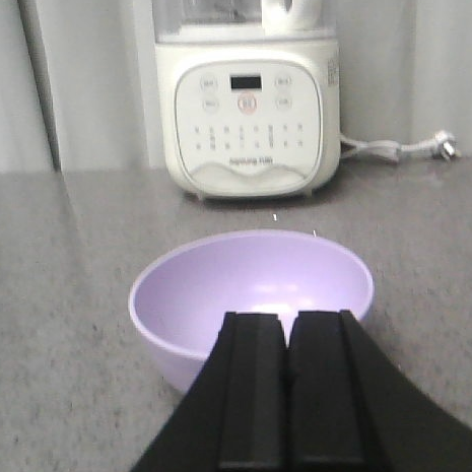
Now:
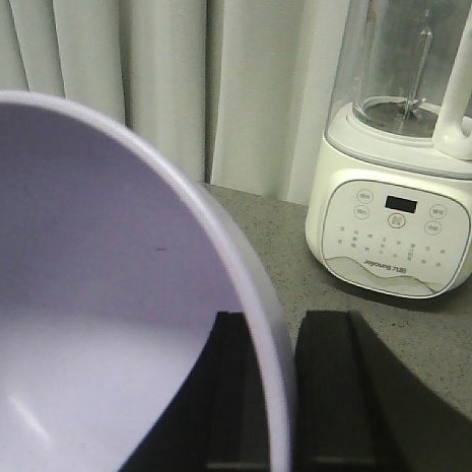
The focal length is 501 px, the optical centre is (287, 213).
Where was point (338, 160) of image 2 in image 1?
[173, 57]
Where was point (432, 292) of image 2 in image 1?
[303, 177]
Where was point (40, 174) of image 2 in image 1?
out of view
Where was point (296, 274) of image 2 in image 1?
[164, 206]
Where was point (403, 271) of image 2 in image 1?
[269, 161]
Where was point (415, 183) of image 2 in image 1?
[253, 54]
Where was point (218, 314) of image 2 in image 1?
on the gripper
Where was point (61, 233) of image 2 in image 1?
out of view
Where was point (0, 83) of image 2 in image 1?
out of view
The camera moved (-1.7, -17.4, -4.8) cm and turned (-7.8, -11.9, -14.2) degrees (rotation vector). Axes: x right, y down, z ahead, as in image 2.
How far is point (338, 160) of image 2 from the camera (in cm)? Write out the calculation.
In image 1: (173, 57)
Lens distortion: small
Corrected for the turn = (173, 57) rotated by (7.8, 11.9, 14.2) degrees = (326, -29)
Parallax in y = -29 - 160 = -189 px
Pixels from centre = -29 - 213 = -242 px
Depth = (focal length * move down - pixels from centre * move ahead) / parallax = (501 * (-17.4) - (-242) * (-4.8)) / (-189) = (-8717.4 - 1161.6) / (-189) = -9879 / (-189) = 52.3 cm
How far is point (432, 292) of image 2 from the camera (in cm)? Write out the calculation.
In image 1: (303, 177)
Lens distortion: small
Corrected for the turn = (303, 177) rotated by (7.8, 11.9, 14.2) degrees = (427, 124)
Parallax in y = 124 - 292 = -168 px
Pixels from centre = 124 - 213 = -89 px
Depth = (focal length * move down - pixels from centre * move ahead) / parallax = (501 * (-17.4) - (-89) * (-4.8)) / (-168) = (-8717.4 - 427.2) / (-168) = -9144.6 / (-168) = 54.4 cm
